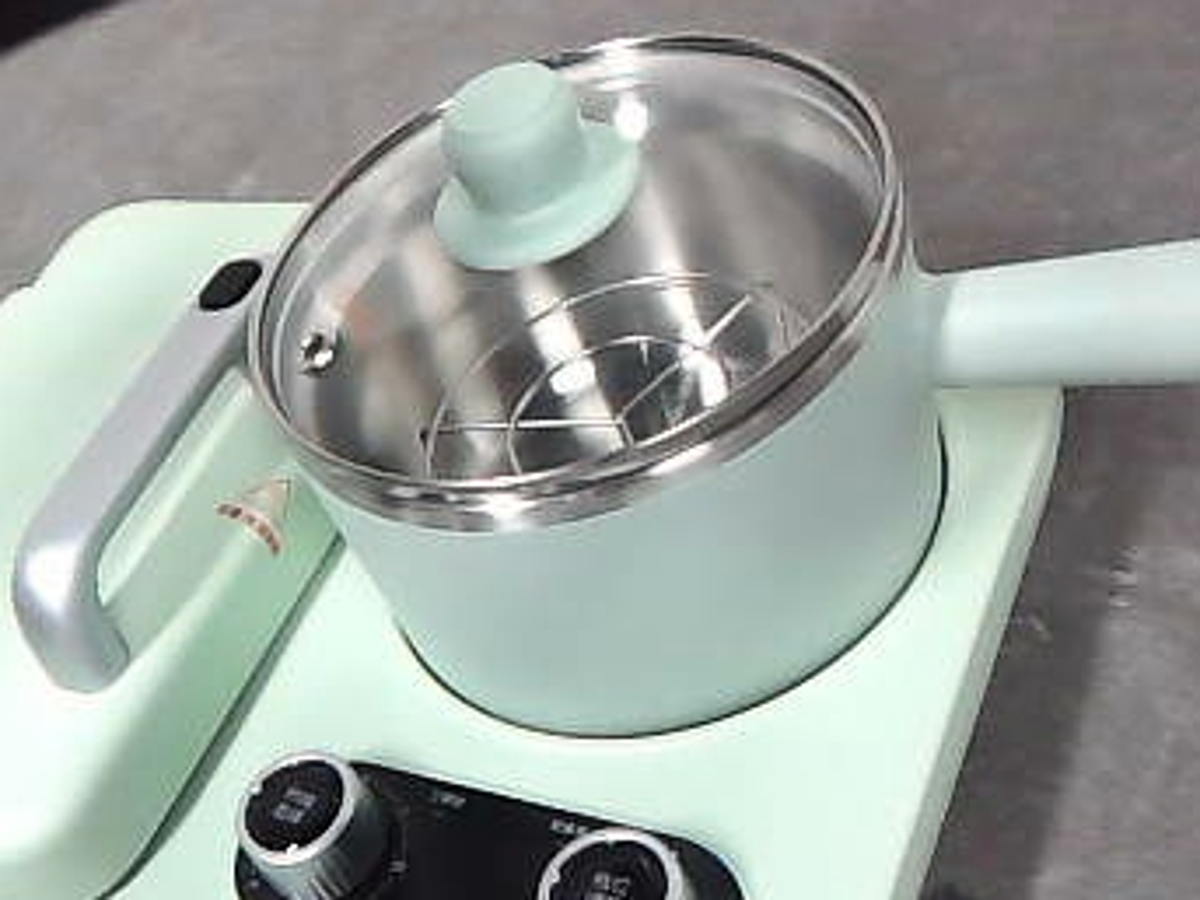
To pick up the lid at pixel column 565, row 295, how wide is it across (mm)? Tell me briefly. The lid at pixel column 565, row 295: about 98 millimeters.
